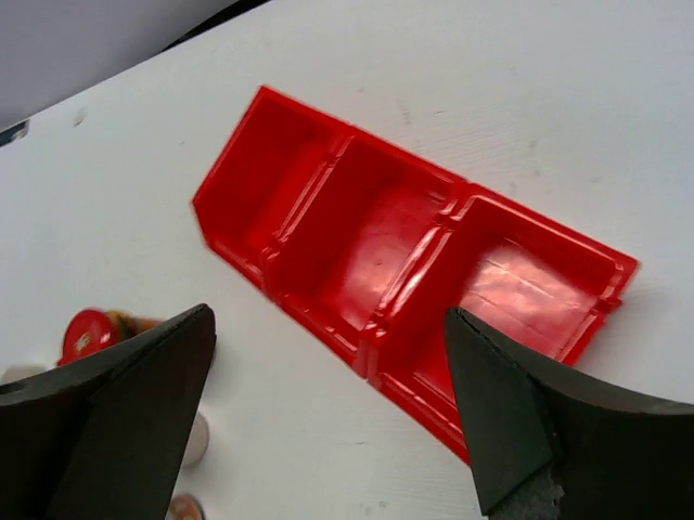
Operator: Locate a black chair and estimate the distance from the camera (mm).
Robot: not visible
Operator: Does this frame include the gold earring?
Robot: no
Operator: Say how far point (470, 327) is from point (530, 62). Measure in mm. Leave out the unit.
Robot: 363
